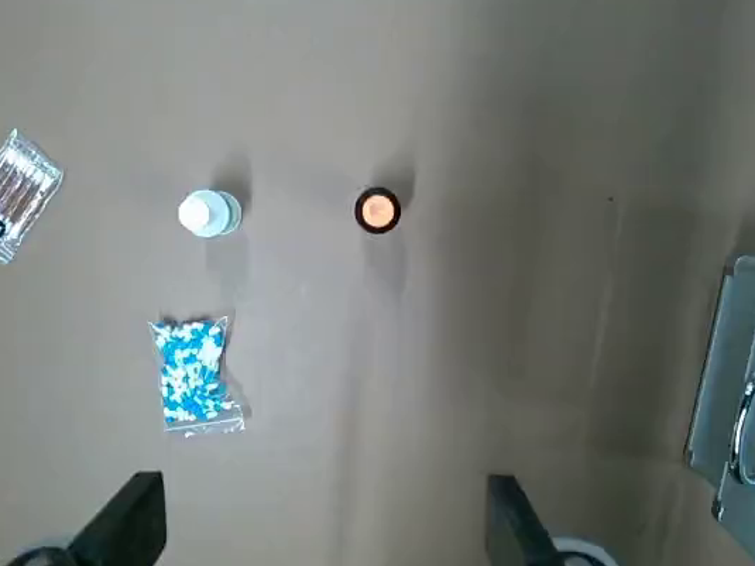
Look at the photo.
Query: Sideways, where's the lid at [754, 408] compared to the fingertips? Reply in plain English.
Result: 327 mm to the right, approximately.
Query: How much more must the gripper move forward for its fingers to be level with the lid at [754, 408]? Reply in plain English.
Result: That'd be 286 mm.
